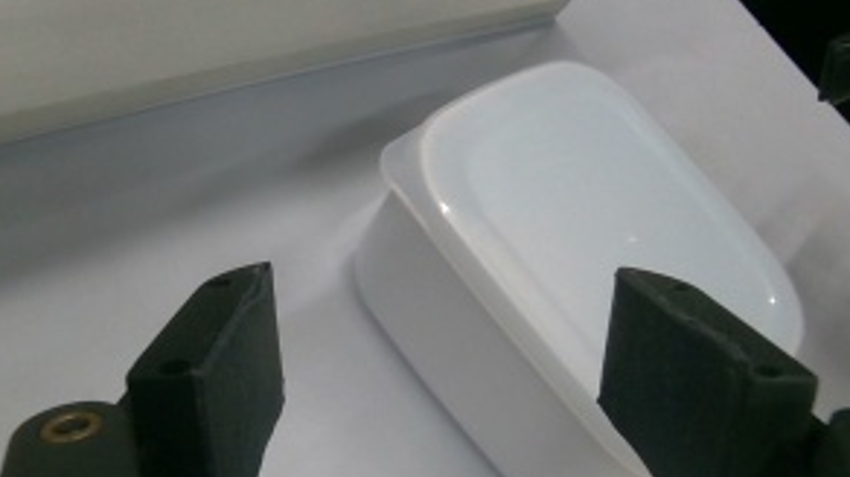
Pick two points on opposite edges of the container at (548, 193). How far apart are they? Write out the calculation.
Physical span ≈ 12.2 cm
Edge pixels: (432, 392), (688, 162)
Span in the image = sqrt((688 - 432)^2 + (392 - 162)^2) = 344 px
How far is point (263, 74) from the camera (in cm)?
23.1
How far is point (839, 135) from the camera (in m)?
0.45
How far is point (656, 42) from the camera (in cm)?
39.3
